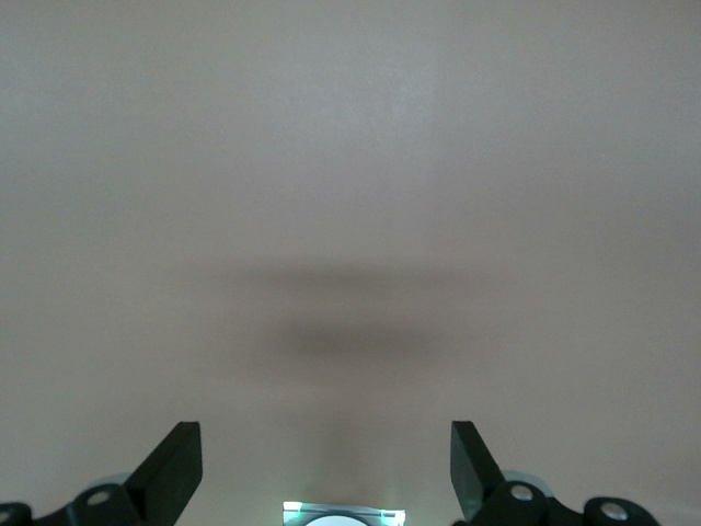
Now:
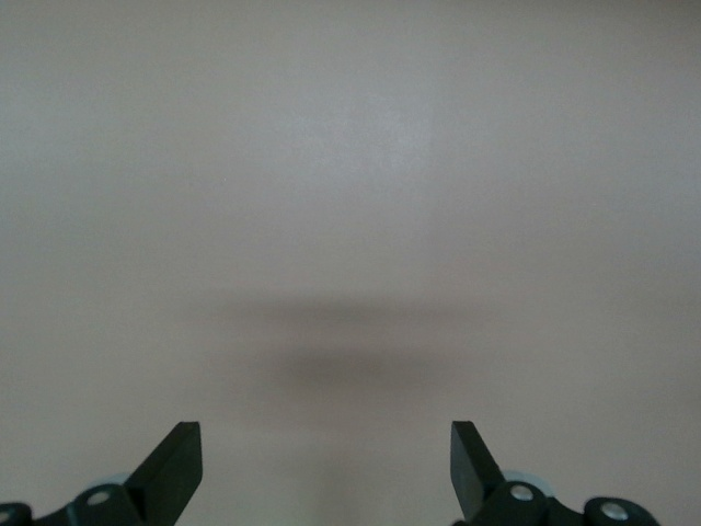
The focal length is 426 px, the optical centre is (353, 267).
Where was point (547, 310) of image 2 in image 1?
[551, 266]
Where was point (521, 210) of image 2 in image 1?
[528, 162]
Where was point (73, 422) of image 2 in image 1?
[79, 378]
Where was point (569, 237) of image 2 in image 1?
[576, 190]
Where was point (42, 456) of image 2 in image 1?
[51, 410]
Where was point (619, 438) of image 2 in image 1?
[619, 393]
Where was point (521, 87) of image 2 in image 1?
[532, 28]
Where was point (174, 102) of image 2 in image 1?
[165, 48]
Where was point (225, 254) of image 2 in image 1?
[223, 210]
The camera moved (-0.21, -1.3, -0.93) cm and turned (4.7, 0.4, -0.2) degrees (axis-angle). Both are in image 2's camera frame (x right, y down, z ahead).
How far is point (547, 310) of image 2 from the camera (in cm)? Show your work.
In image 1: (551, 266)
Lens distortion: small
Corrected for the turn = (551, 266) rotated by (-4.7, -0.4, 0.2) degrees = (548, 302)
Disparity in y = 302 − 310 = -8 px, too small to triangulate
Depth by eye ≈ 57.8 cm
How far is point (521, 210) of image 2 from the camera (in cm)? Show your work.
In image 1: (528, 162)
Lens distortion: small
Corrected for the turn = (528, 162) rotated by (-4.7, -0.4, 0.2) degrees = (522, 199)
Disparity in y = 199 − 210 = -11 px
Pixels from centre = 199 − 267 = -68 px
Depth = (focal length × move down − pixels from centre × move ahead) ÷ disparity = (426 × (-1.3) − (-68) × (-0.93)) ÷ (-11) = (-553.8 − 63.24) ÷ (-11) = -617.04 ÷ (-11) = 56.1 cm
